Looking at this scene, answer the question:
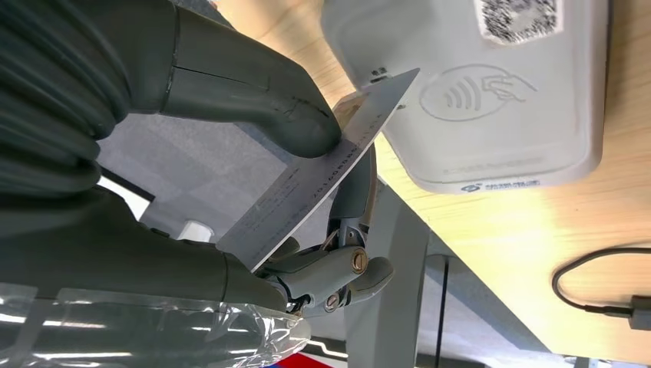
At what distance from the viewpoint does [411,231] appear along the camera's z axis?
48.53 inches

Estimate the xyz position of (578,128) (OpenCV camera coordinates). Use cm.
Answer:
(10.3, -2.4, 13.2)

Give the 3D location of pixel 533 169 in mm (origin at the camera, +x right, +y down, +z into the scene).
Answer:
(97, -9, 153)

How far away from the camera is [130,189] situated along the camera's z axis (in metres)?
2.52

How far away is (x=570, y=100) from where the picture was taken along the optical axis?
12.5 cm

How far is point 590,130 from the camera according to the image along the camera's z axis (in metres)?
0.13

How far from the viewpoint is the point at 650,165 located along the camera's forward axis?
0.17 m

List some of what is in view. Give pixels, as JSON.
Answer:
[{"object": "card reader", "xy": [491, 92]}, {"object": "thin grey ID card", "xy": [322, 182]}]

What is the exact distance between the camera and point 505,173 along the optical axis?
16.0 centimetres

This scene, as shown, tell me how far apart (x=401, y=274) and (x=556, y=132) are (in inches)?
42.90

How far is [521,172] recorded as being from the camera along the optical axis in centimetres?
15.6

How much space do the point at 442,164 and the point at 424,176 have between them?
0.01 metres

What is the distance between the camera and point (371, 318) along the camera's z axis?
1006 millimetres
